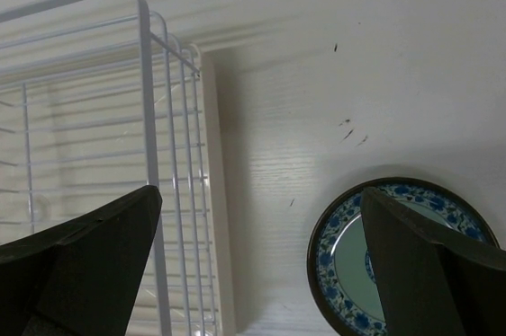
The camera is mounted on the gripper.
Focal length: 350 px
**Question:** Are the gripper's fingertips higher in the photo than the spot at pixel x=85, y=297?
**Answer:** yes

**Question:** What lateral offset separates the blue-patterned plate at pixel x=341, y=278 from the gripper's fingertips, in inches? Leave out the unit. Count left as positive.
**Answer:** -2.6

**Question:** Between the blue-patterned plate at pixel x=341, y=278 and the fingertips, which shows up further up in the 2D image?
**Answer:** the fingertips

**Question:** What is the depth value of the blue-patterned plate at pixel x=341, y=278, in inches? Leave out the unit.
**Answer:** 12.1

